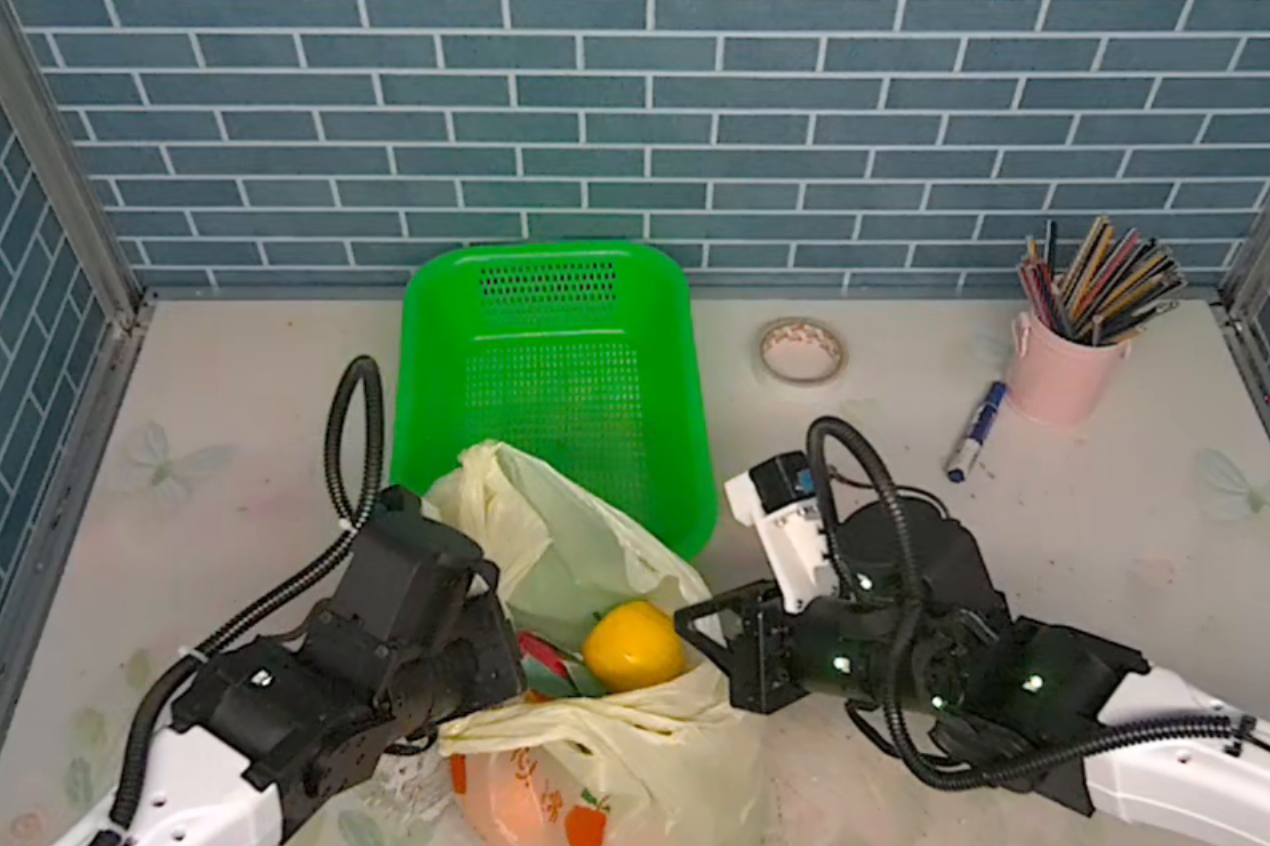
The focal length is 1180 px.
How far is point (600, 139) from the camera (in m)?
1.12
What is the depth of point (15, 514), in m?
1.07
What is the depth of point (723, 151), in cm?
113.1
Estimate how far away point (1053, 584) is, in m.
1.02
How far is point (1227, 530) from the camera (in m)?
1.07
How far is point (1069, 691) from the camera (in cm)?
58.4
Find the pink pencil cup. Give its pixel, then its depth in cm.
(1058, 384), 109.9 cm
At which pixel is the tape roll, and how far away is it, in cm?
(800, 354), 118.1 cm
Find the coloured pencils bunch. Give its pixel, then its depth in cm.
(1112, 282), 106.3 cm
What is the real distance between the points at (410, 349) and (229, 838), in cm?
60.5
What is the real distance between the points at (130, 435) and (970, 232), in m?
0.86
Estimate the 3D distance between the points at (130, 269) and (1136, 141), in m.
1.03
